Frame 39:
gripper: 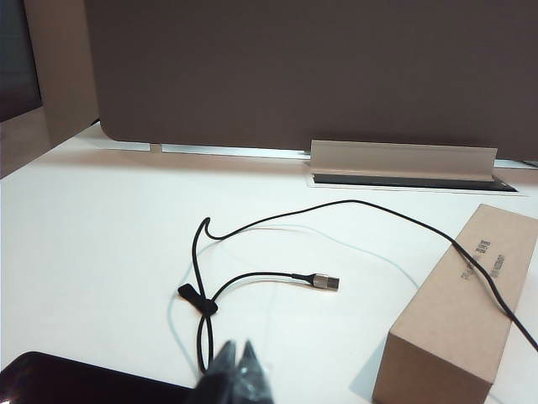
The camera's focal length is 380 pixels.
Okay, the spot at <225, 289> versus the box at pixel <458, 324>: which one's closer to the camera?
Of the spot at <225, 289> and the box at pixel <458, 324>, nearest the camera position is the box at pixel <458, 324>.

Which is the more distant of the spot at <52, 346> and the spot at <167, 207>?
Of the spot at <52, 346> and the spot at <167, 207>, the more remote from the camera is the spot at <167, 207>.

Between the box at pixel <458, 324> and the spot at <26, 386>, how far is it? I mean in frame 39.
The distance separating the spot at <26, 386> and the box at pixel <458, 324> is roughly 31.0 cm.

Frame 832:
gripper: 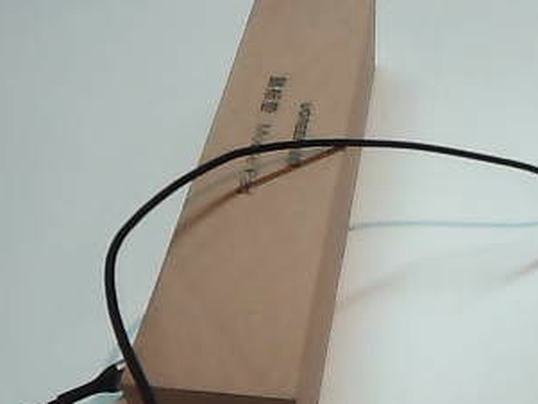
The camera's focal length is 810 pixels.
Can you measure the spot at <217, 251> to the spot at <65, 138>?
The Euclidean distance from the spot at <217, 251> to the spot at <65, 138> measures 20.2 cm.

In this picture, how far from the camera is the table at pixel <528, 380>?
The table at pixel <528, 380> appears at a camera distance of 35.7 cm.

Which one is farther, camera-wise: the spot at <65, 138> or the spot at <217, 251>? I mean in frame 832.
Depth comparison of the spot at <65, 138> and the spot at <217, 251>: the farther is the spot at <65, 138>.

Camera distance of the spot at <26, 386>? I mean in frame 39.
The z-distance from the camera to the spot at <26, 386> is 27.1 cm.

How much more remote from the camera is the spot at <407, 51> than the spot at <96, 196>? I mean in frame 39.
Behind the spot at <96, 196>, at a greater camera distance, sits the spot at <407, 51>, by 11.2 cm.

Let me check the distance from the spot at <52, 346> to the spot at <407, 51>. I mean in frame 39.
Taking depth into account, the spot at <52, 346> and the spot at <407, 51> are 70.3 cm apart.

